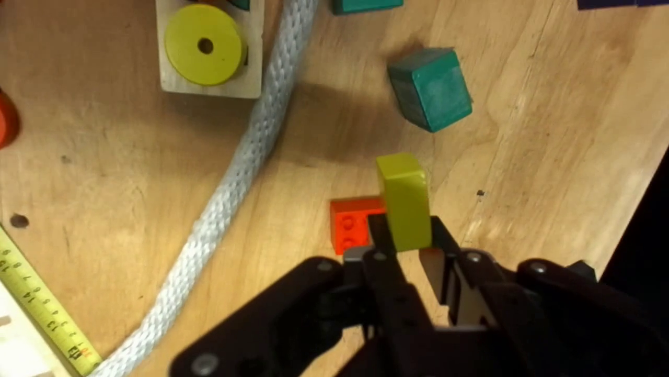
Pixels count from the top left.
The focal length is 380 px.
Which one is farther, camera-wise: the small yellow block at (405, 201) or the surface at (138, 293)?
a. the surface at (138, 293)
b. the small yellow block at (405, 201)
a. the surface at (138, 293)
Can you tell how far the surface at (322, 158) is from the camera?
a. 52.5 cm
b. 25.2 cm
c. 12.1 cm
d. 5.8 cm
b. 25.2 cm
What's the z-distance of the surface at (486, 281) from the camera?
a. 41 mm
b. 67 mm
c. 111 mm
c. 111 mm
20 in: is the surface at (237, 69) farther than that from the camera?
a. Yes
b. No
b. No
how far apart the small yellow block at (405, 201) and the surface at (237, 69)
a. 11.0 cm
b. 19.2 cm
a. 11.0 cm
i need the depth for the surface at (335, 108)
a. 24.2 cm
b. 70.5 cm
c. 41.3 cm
a. 24.2 cm
